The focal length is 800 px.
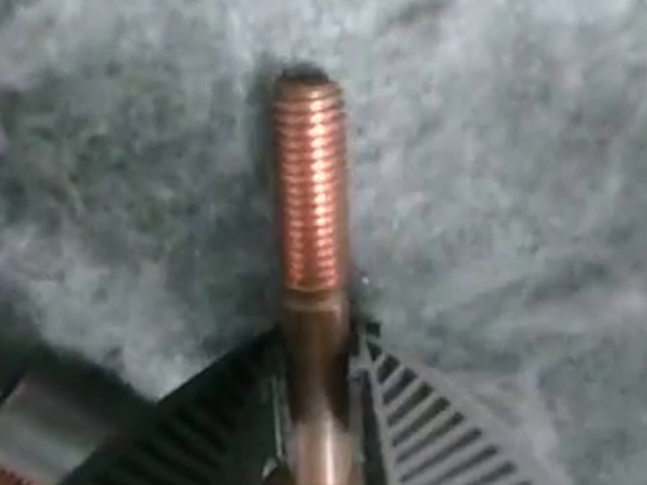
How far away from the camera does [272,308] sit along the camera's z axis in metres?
0.122

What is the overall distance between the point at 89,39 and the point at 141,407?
0.058 m

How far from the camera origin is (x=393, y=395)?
0.106 meters

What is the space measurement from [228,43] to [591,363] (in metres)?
0.072

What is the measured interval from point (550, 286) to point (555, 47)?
35 mm

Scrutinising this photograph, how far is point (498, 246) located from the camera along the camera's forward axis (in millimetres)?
115

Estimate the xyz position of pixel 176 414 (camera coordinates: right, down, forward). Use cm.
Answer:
(-1.9, 2.3, 10.5)

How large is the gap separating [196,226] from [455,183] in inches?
1.49

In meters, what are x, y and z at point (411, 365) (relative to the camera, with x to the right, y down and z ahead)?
(0.012, 0.017, 0.110)

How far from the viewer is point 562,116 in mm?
106

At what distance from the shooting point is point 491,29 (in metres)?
0.102

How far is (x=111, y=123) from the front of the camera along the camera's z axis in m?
0.111

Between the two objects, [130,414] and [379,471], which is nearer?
[379,471]

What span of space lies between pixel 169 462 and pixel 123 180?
41 millimetres

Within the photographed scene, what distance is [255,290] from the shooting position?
121mm

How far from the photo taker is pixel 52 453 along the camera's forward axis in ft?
0.399

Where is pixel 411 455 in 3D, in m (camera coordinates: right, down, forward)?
(0.011, 0.026, 0.096)

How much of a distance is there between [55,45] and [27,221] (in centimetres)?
2.7

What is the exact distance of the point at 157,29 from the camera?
105 mm

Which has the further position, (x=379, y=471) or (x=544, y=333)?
(x=544, y=333)
